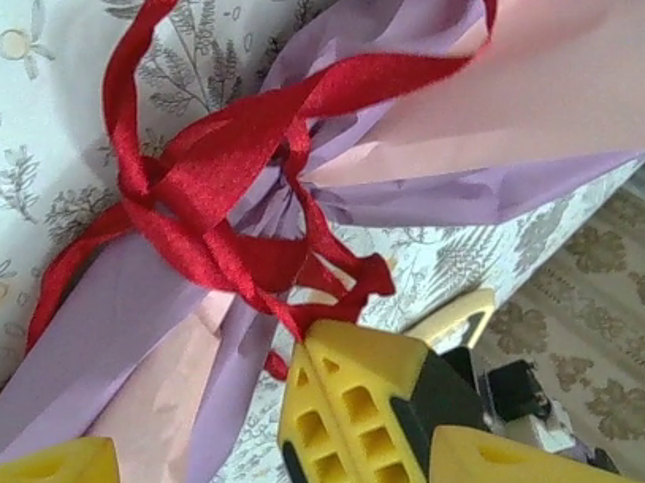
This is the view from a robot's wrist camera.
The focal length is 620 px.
**Which side of the fingers is the red ribbon at (221, 163) on, and how far over?**
Approximately 0.012 meters to the left.

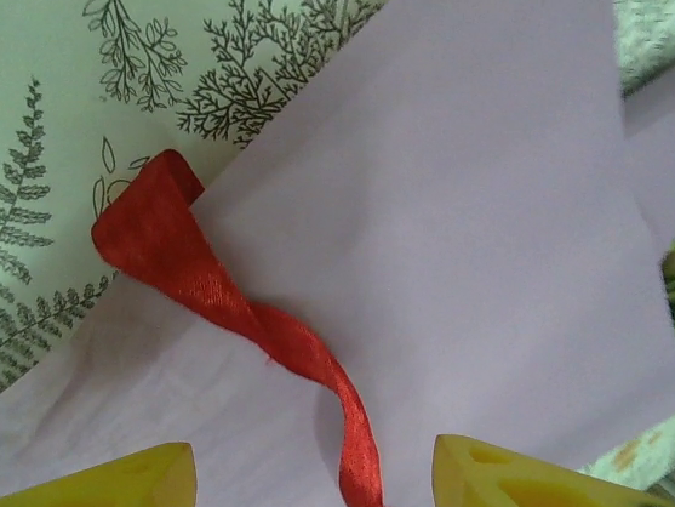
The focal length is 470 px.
**Which side of the fingers is the ribbon at (226, 301) on, and how far over?**
Approximately 0.018 meters to the left.

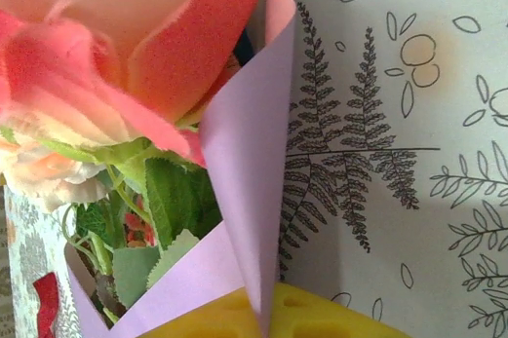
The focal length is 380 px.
**Which side of the fingers is the ribbon at (45, 334) on, and how far over?**
Approximately 0.214 meters to the left.

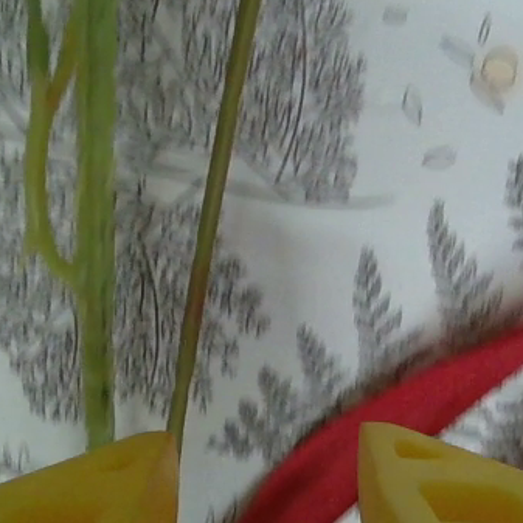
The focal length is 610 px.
**Which side of the fingers is the loose flowers at (221, 173) on, and how far over?**
Approximately 0.008 meters to the left.

